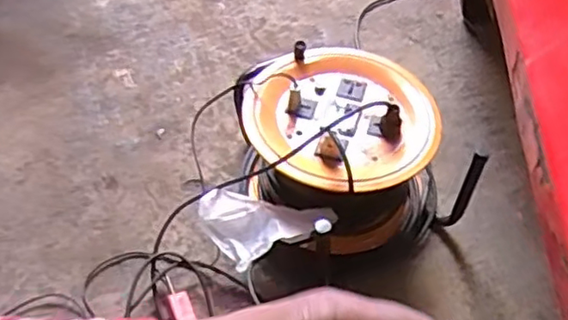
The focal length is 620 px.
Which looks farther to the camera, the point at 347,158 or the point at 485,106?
the point at 485,106

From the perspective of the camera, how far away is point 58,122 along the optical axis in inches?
46.02

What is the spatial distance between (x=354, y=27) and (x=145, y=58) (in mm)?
447

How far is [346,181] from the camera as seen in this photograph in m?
0.83

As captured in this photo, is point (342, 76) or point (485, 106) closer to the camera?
point (342, 76)

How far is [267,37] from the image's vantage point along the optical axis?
4.431 feet

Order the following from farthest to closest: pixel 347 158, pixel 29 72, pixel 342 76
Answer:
1. pixel 29 72
2. pixel 342 76
3. pixel 347 158

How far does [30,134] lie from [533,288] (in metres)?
0.90

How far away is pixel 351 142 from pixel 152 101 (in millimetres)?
476

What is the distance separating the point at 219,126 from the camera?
3.761 feet

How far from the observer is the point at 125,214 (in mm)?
1022

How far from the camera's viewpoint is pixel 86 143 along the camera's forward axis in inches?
44.43

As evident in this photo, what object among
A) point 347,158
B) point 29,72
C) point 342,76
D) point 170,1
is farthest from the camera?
point 170,1

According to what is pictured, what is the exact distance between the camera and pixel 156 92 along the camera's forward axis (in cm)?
122.7

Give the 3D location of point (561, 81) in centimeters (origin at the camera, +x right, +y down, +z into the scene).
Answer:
(20.8, -5.9, 47.0)

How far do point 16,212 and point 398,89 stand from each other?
63.6cm

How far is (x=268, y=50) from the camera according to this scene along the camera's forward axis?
4.423ft

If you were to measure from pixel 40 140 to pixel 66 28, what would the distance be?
31.6cm

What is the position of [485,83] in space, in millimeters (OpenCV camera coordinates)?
(401, -152, 1247)

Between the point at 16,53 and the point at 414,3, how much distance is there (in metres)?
0.87

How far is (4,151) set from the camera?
1.12m

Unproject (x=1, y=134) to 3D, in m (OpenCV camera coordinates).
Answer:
(-0.521, -0.047, 1.151)

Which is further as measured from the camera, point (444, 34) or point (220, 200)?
point (444, 34)
